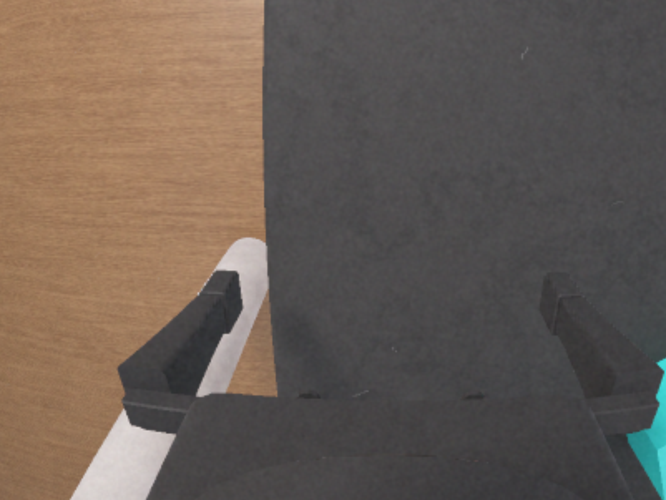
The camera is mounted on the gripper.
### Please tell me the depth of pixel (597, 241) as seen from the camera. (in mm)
Maybe 175 mm.

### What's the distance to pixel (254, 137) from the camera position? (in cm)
Pixel (254, 137) sits about 78.2 cm away.

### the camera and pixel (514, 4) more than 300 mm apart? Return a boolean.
False

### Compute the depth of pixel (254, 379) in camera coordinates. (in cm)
That's 96.3 cm.

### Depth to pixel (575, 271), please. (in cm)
The camera is 18.0 cm from pixel (575, 271).

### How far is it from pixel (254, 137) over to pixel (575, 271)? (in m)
Just about 0.669 m.

